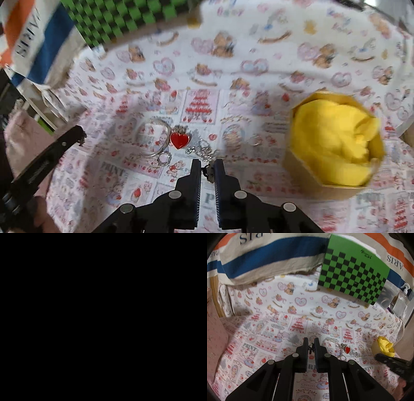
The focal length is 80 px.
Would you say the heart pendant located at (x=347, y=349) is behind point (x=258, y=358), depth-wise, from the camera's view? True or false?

true

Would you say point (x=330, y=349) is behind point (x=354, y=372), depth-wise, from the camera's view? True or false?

true

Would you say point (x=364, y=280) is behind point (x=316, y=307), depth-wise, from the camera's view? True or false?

false

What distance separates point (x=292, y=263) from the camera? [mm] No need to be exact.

It's about 173 millimetres away.

